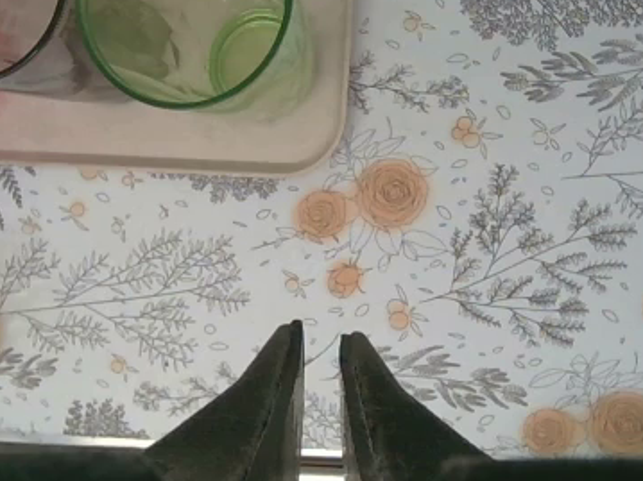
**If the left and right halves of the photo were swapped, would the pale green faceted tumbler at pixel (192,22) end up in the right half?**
yes

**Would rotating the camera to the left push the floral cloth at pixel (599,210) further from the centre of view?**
yes

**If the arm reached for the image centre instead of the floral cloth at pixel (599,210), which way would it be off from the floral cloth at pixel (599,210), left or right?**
left

